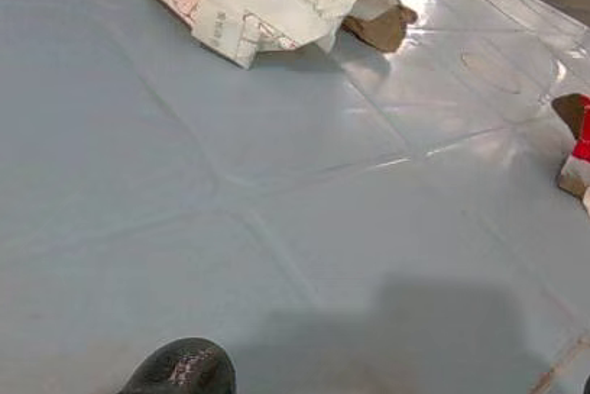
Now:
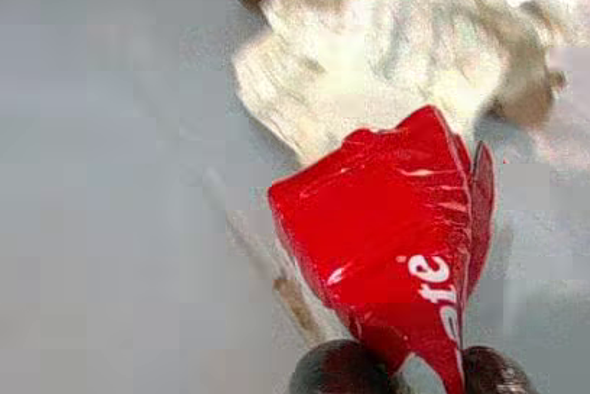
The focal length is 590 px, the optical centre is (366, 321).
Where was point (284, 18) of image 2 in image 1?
out of view
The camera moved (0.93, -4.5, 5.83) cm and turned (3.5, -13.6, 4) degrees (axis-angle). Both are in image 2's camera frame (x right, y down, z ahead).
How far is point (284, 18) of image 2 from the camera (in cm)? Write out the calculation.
Same point in image 1: out of view, so can't triangulate
Estimated depth ≈ 20.5 cm
